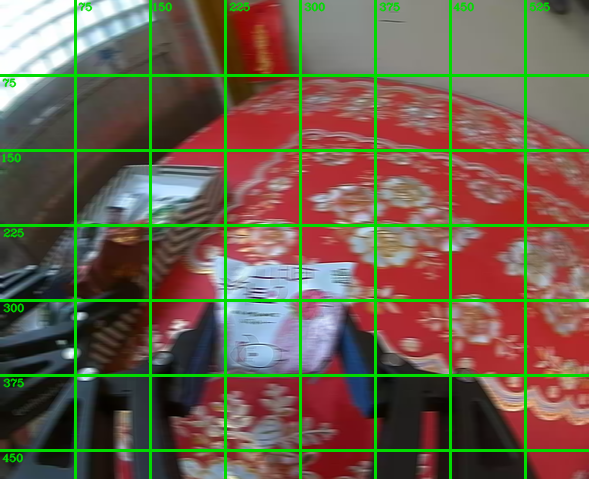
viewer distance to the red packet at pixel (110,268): 5 in
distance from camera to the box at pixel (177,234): 10 in
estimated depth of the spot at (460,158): 11 in
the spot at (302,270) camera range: 5 in
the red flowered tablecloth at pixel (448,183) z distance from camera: 10 in
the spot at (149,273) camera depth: 9 in
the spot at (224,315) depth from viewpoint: 4 in
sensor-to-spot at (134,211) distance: 12 in
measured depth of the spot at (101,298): 4 in
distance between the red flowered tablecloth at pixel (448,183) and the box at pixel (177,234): 12 in
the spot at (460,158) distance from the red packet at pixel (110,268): 15 in
